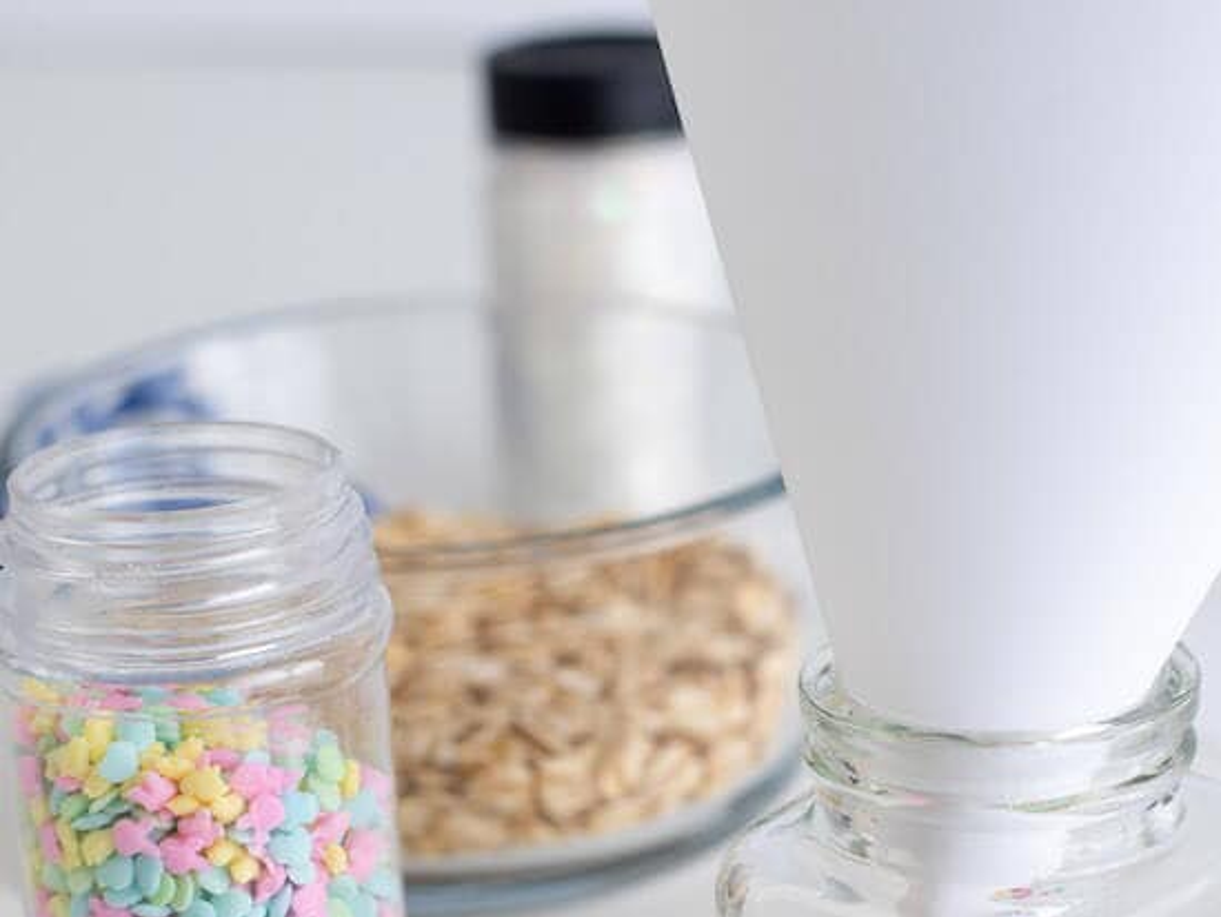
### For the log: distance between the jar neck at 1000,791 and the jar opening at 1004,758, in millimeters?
Around 4 mm.

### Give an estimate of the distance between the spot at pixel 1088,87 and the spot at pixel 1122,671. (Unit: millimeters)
Somewhere around 85 mm.

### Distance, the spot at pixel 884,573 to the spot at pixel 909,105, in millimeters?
About 66 mm, straight-line.

